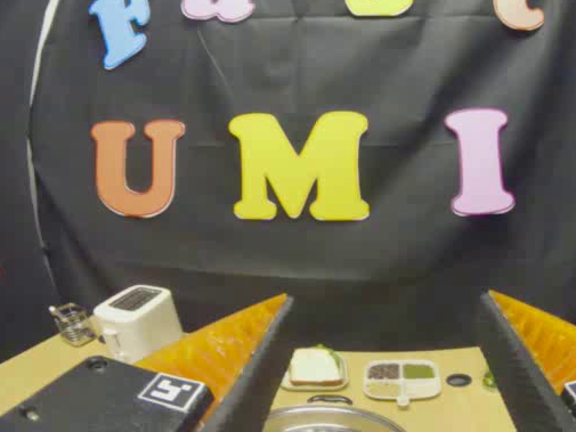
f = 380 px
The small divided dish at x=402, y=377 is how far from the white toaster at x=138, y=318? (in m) 0.575
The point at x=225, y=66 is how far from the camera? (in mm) 977
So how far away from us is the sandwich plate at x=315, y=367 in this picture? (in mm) 745
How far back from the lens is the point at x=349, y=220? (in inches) 37.1
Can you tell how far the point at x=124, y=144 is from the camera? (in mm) 955
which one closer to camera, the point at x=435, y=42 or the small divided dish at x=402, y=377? small divided dish at x=402, y=377
